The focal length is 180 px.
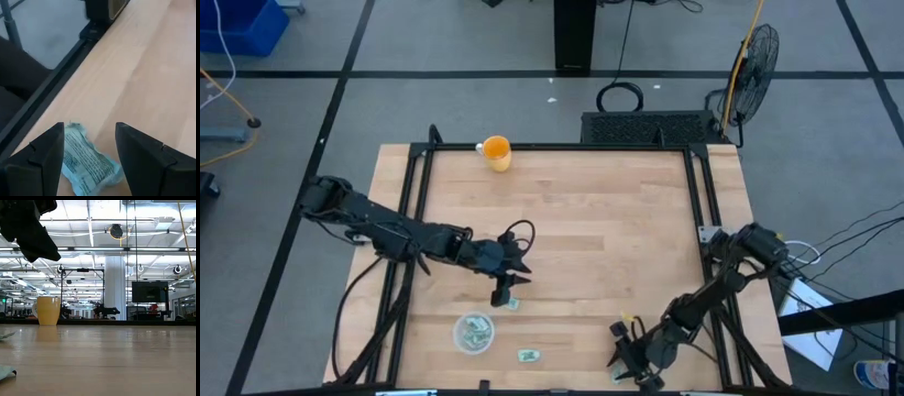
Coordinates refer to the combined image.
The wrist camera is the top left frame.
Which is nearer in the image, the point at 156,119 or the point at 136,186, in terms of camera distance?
the point at 136,186

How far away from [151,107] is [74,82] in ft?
0.21

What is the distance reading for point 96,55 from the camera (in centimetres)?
17.0

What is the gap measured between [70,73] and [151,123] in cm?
7.9

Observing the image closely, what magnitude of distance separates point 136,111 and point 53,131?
0.07 m

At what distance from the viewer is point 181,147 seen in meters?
0.12

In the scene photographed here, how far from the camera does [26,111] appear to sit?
134 mm

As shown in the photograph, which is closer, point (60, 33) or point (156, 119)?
point (156, 119)

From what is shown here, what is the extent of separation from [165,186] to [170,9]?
0.20m

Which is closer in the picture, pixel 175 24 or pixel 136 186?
pixel 136 186

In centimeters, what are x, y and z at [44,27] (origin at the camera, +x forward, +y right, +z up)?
(154.7, -48.3, 64.6)

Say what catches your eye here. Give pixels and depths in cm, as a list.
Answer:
- edge sachet [88, 161]: 10.9 cm

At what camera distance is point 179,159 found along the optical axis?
0.218 feet

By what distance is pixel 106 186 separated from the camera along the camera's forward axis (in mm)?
104

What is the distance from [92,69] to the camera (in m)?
0.16

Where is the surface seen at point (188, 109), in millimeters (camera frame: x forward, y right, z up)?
(136, 63, -8)

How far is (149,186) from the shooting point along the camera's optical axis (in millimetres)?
71

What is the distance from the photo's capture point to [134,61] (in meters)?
0.16
